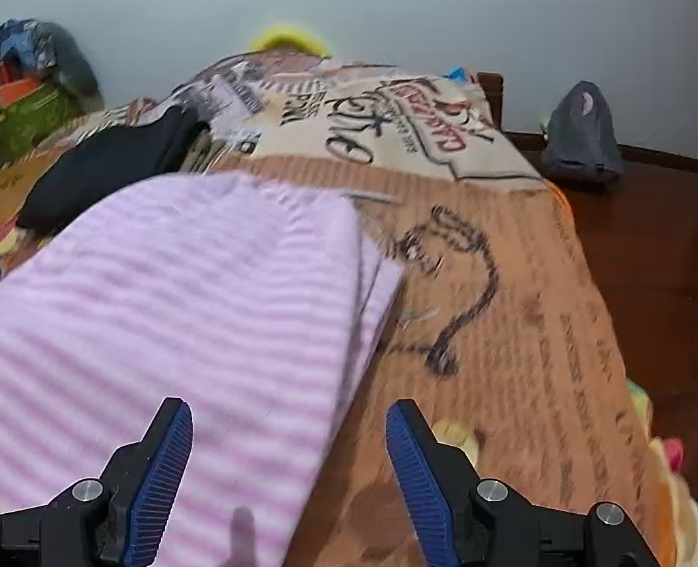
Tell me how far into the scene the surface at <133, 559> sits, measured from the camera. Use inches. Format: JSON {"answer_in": 2.1}
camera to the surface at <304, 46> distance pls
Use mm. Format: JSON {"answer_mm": 1483}
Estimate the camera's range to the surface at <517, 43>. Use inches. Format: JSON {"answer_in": 55.8}
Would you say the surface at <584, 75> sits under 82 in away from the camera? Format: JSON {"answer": true}
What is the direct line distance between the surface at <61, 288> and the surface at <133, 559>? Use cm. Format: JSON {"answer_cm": 20.2}
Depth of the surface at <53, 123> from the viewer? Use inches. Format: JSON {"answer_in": 55.1}
